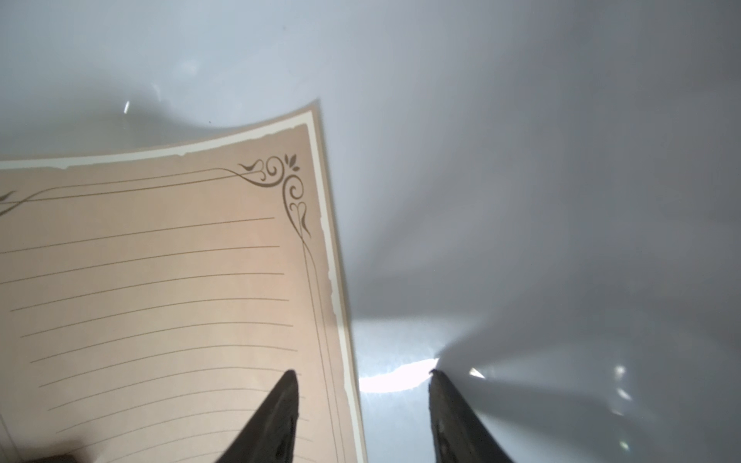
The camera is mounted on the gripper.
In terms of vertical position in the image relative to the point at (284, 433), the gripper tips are further up.
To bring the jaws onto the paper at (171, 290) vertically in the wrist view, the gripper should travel 0.4 cm up.
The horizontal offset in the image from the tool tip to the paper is 9.9 cm left.
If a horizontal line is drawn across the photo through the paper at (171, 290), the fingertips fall below it.
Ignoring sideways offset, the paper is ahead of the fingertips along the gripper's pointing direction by 4.4 cm.
